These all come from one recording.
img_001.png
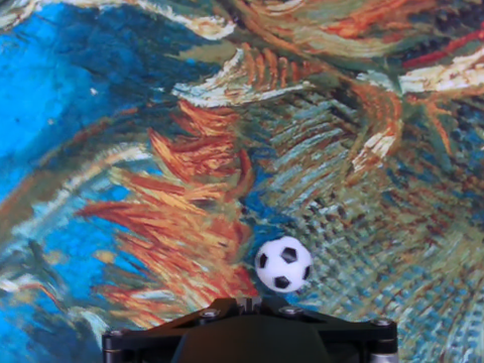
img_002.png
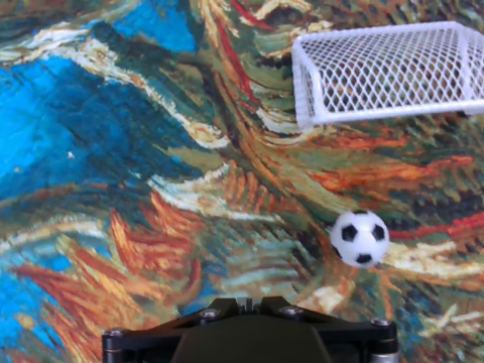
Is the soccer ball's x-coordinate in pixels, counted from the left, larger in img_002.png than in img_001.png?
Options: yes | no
yes
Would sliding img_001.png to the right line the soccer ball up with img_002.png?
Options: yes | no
yes
